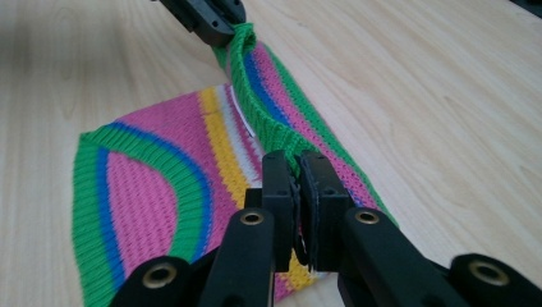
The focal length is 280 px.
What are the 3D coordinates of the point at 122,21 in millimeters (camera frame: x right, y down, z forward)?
(-158, -140, 293)

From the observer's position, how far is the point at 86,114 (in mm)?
221

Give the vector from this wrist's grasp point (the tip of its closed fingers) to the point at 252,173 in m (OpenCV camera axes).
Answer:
(-0.021, 0.007, 0.076)

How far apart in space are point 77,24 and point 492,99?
40.7cm

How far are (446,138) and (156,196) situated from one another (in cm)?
21.5

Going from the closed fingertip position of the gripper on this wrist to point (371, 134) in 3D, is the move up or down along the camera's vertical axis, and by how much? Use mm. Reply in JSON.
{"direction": "up", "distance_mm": 21}

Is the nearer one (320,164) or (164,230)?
(320,164)

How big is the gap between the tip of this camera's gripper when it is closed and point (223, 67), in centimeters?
9.4

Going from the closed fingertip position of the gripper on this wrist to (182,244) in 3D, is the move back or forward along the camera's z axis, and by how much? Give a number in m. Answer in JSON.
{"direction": "forward", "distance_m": 0.052}

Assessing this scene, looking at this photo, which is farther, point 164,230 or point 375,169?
point 375,169

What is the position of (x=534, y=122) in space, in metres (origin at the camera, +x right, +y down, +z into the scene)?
(0.213, -0.025, 0.222)

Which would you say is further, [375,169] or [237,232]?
[375,169]

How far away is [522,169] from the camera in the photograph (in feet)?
0.65

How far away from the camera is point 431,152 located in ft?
0.67

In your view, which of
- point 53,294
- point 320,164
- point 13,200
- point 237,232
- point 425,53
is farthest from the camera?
point 425,53

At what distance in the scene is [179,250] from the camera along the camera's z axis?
0.16 meters

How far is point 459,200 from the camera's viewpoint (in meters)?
0.18

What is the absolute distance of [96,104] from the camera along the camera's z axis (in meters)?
0.23

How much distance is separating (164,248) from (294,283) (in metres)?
0.08

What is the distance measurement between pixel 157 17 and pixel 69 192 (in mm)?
207

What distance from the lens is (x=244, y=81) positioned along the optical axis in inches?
5.79

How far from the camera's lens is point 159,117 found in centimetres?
21.4

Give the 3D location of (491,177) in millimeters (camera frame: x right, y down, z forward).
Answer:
(156, 17, 194)

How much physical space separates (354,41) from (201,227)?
22.9cm

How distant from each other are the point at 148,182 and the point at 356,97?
17.4 centimetres

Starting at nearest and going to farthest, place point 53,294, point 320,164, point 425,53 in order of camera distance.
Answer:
point 320,164
point 53,294
point 425,53

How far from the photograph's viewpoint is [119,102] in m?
0.23
